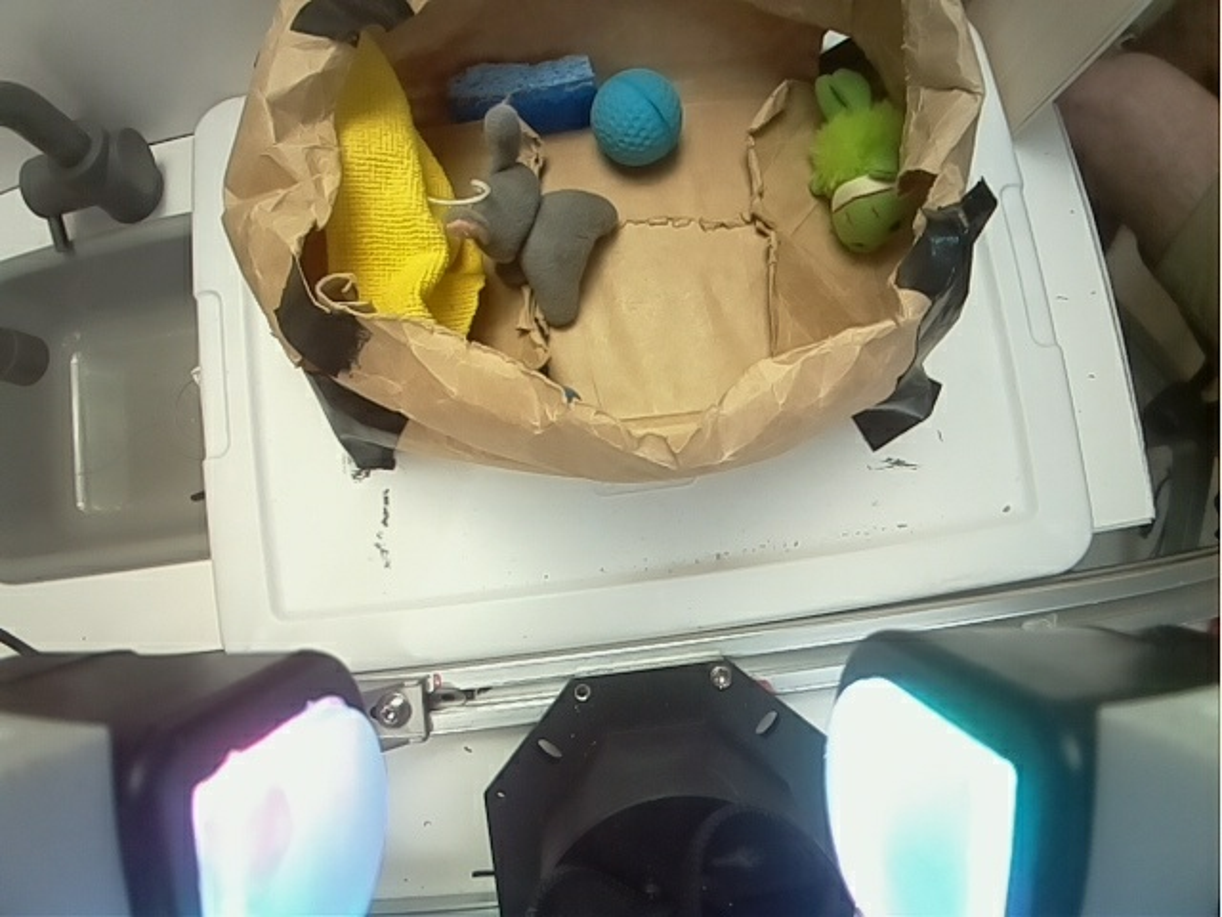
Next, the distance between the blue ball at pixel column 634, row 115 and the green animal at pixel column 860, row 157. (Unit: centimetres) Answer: ~10.0 centimetres
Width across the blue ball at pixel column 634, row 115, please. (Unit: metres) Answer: ~0.040 metres
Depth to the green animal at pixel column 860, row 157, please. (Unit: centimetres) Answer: ~26.6 centimetres
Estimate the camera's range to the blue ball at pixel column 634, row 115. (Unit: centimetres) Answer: ~26.8 centimetres
